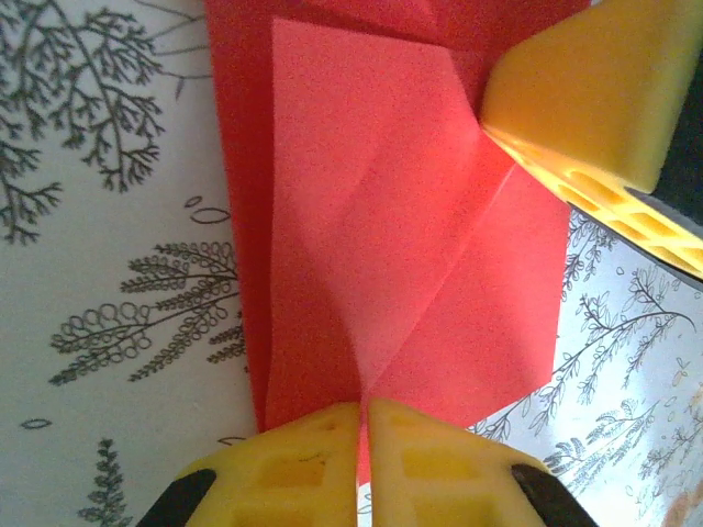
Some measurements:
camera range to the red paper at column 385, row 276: 9.0 centimeters
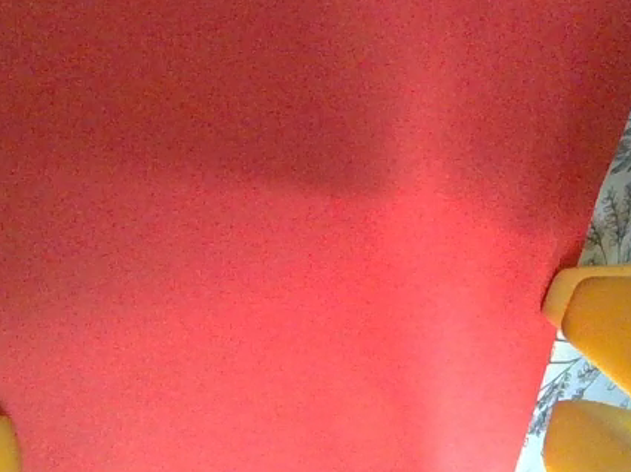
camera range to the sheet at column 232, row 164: 9.9 centimeters
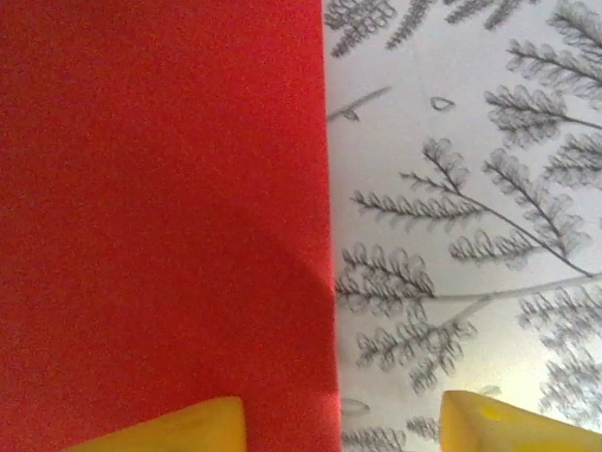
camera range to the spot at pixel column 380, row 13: 8.7 centimeters
